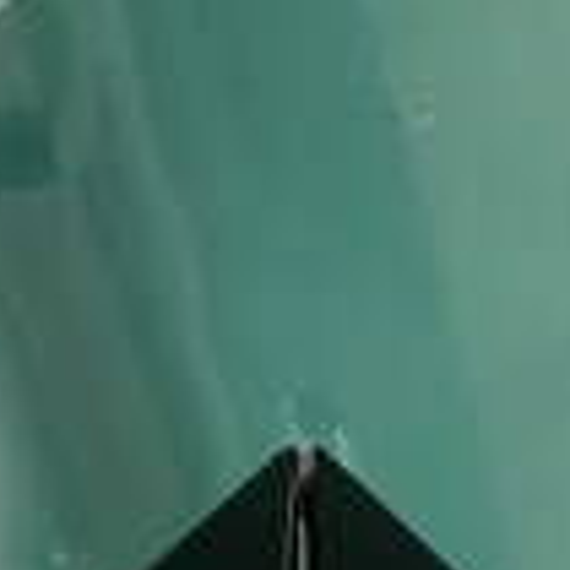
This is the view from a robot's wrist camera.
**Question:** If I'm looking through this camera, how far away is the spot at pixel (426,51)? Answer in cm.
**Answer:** About 41.1 centimeters.

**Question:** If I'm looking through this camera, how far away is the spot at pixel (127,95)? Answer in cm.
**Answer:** About 38.9 centimeters.

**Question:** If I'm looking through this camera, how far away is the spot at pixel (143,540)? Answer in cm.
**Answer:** About 42.5 centimeters.

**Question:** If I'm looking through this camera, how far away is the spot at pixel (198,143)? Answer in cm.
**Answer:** About 39.8 centimeters.

